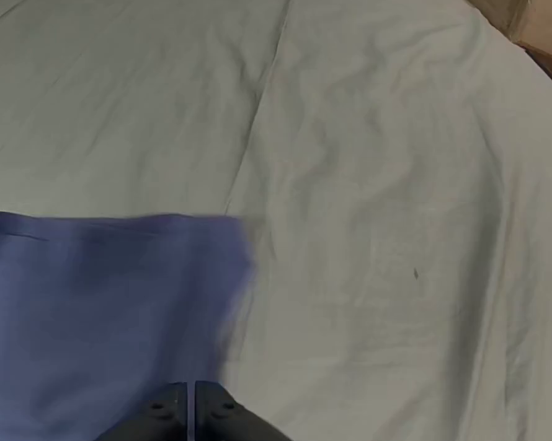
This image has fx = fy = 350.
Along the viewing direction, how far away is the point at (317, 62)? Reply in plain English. 33.8 cm or so.
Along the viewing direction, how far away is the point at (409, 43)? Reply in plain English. 39.0 cm or so.
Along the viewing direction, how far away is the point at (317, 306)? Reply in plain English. 20.4 cm or so.
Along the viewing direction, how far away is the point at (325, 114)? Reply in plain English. 29.4 cm or so.
